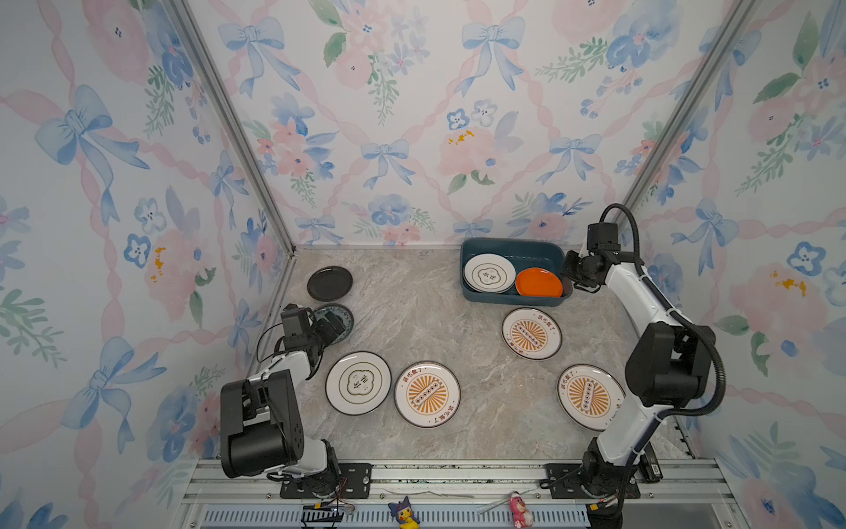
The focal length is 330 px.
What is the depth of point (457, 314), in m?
1.041
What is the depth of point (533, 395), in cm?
88.8
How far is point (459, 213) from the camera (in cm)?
116.2
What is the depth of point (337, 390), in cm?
88.4
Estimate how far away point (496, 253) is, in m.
1.177
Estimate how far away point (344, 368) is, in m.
0.924
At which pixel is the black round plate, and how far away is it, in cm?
(331, 282), 111.4 cm
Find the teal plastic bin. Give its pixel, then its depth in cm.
(522, 252), 116.1 cm
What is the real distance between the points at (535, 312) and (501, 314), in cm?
10.3
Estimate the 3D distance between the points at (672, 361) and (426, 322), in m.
0.640
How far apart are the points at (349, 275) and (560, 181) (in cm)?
75.7
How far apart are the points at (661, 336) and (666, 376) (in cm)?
6.5
